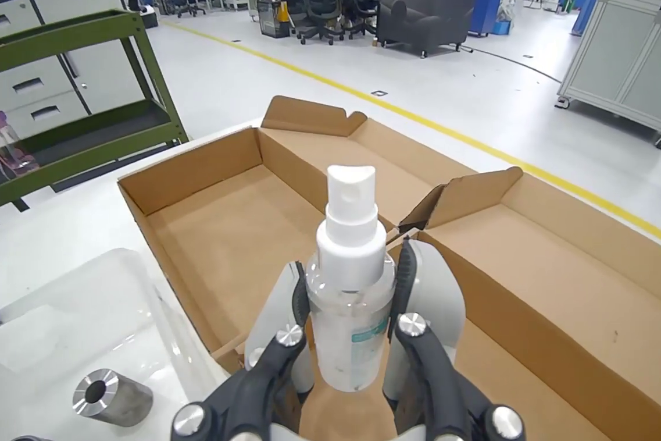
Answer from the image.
If the stubby metal cylinder at column 110, row 397 is the target, which direction of camera turn would worsen the aim, left or right? -> Right
Which way, left or right in the camera's view, would the stubby metal cylinder at column 110, row 397 move if kicked on the side turned toward the bottle at column 350, row 275? -> Left
